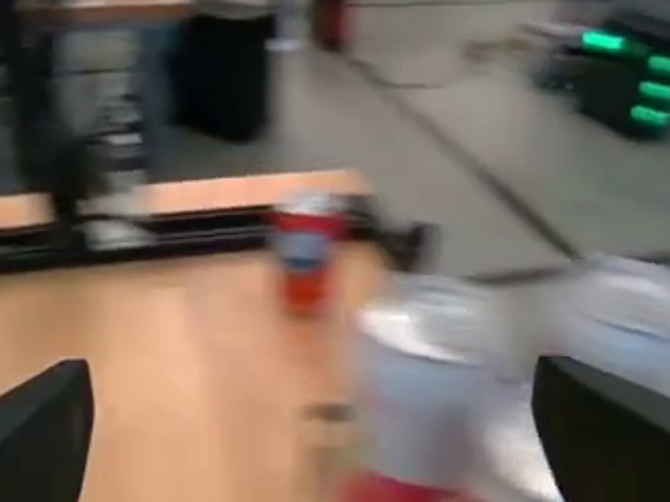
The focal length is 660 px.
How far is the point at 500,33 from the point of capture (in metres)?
4.771

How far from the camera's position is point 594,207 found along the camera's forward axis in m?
2.780

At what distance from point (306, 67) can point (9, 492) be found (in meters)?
4.196

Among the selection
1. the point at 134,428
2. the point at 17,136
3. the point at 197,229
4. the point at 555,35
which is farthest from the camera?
the point at 555,35

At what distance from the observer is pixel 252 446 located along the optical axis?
21.28 inches

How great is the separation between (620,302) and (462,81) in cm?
391.9

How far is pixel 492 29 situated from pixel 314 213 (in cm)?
461.4

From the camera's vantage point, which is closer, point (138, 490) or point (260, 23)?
point (138, 490)

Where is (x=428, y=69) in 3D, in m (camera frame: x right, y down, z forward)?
(0.544, -1.093, 4.165)

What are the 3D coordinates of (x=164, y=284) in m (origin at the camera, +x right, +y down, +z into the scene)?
(-0.193, 0.038, 0.727)

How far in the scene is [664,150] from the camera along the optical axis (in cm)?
331.9

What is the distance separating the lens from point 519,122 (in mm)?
3554

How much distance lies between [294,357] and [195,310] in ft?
0.409

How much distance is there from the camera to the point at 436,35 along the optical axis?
4734 millimetres

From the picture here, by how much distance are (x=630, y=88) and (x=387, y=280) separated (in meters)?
3.087

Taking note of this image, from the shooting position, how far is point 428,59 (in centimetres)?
434.5

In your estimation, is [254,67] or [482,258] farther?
[254,67]

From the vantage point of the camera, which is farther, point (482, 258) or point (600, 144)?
point (600, 144)

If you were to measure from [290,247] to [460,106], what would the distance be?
3.249 m

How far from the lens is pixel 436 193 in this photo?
281.0 centimetres

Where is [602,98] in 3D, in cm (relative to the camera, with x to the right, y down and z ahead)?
(130.9, -75.5, 352.3)

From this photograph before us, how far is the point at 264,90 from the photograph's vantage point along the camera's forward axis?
302.8 cm

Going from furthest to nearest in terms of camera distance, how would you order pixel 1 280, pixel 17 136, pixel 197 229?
pixel 197 229
pixel 1 280
pixel 17 136
